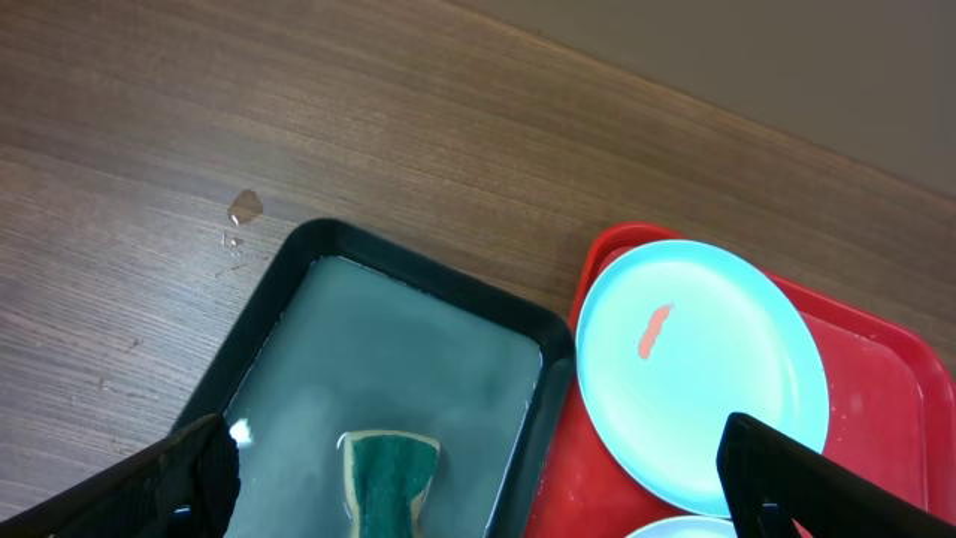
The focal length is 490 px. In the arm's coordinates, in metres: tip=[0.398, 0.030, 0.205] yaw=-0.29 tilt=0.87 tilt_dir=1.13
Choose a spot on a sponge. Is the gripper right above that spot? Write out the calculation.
Sponge: at (389, 475)
Going straight down, the gripper lands at: (415, 461)
Offset right in the picture: about -0.014 m
Offset up in the picture: about -0.008 m
Picture right, in the arm's axes = (cos(yaw), sin(yaw)) = (cos(-0.29), sin(-0.29)) = (0.958, -0.286)
Picture up, in the arm's axes = (-sin(yaw), cos(yaw)) = (0.286, 0.958)
Move = offset right * picture right + offset up * picture up = -0.014 * (0.958, -0.286) + (-0.008) * (0.286, 0.958) = (-0.016, -0.004) m
New position = tip + move = (0.398, 0.030) + (-0.016, -0.004) = (0.382, 0.026) m
Distance to move = sqrt((-0.016)^2 + (-0.004)^2) = 0.016 m
Lined up (within 0.02 m)? 0.016 < 0.02, so yes
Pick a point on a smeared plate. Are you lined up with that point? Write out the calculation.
Smeared plate: at (717, 374)
Going straight down, the gripper lands at: (415, 461)
Offset right in the picture: about 0.213 m
Offset up in the picture: about 0.060 m
Picture right, in the arm's axes = (cos(yaw), sin(yaw)) = (cos(-0.29), sin(-0.29)) = (0.958, -0.286)
Picture up, in the arm's axes = (-sin(yaw), cos(yaw)) = (0.286, 0.958)
Move = offset right * picture right + offset up * picture up = 0.213 * (0.958, -0.286) + 0.060 * (0.286, 0.958) = (0.221, -0.003) m
New position = tip + move = (0.398, 0.030) + (0.221, -0.003) = (0.619, 0.027) m
Distance to move = sqrt(0.221^2 + (-0.003)^2) = 0.221 m
Lined up (within 0.02 m)? 0.221 >= 0.02, so no
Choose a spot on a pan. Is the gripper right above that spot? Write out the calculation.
Pan: at (418, 266)
Going straight down, the gripper lands at: (415, 461)
Offset right in the picture: about -0.005 m
Offset up in the picture: about 0.117 m
Picture right, in the arm's axes = (cos(yaw), sin(yaw)) = (cos(-0.29), sin(-0.29)) = (0.958, -0.286)
Picture up, in the arm's axes = (-sin(yaw), cos(yaw)) = (0.286, 0.958)
Move = offset right * picture right + offset up * picture up = -0.005 * (0.958, -0.286) + 0.117 * (0.286, 0.958) = (0.029, 0.114) m
New position = tip + move = (0.398, 0.030) + (0.029, 0.114) = (0.427, 0.144) m
Distance to move = sqrt(0.029^2 + 0.114^2) = 0.118 m
Lined up (within 0.02 m)? 0.118 >= 0.02, so no
